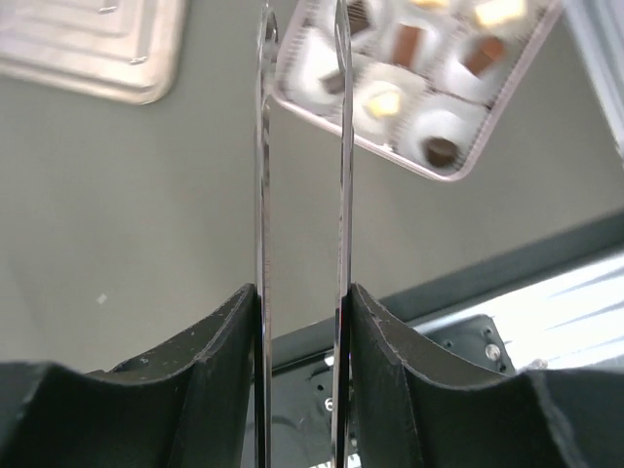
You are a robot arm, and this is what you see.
If I drew a straight line from the point at (x=603, y=265) to the point at (x=433, y=422), how long would it be (cm)? Reply in plain English.
Answer: Estimated: 40cm.
Compute the depth of the point at (x=53, y=272) in camera coordinates. Measure in cm. Reply in plain English.
Answer: About 47cm.
Need depth of the open pink box at pixel (x=469, y=155) from the camera. Measure in cm. Reply in plain English.
Answer: Approximately 32cm.
Tell me the distance between the chocolate at pixel (x=441, y=151) and the open pink box at pixel (x=469, y=155). Measure in cm. Reply in plain English.
Answer: Estimated: 3cm.
From the camera's point of view, is the point at (x=436, y=35) or the point at (x=343, y=242) farther away? Reply in plain English.
Answer: The point at (x=343, y=242) sits farther back.
